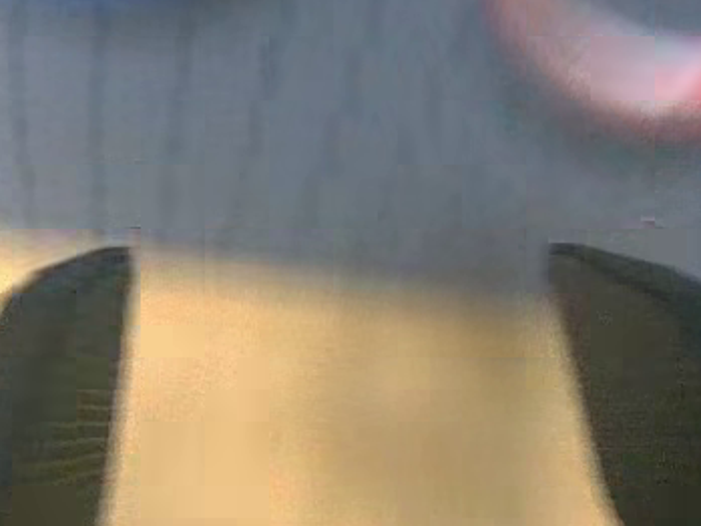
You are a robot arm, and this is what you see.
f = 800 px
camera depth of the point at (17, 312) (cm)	7.8
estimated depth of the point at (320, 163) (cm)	26.4
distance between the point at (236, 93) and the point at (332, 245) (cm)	8.2
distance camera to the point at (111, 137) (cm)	24.8
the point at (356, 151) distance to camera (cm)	25.9
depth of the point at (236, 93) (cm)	23.6
